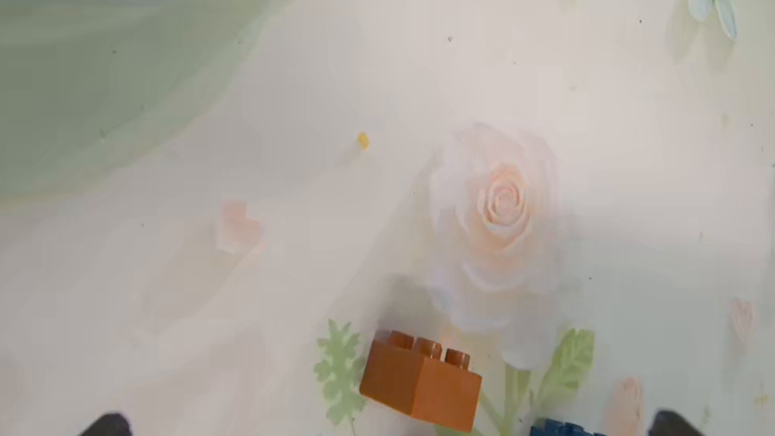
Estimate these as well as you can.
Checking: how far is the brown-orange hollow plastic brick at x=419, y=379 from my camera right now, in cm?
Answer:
18.7 cm.
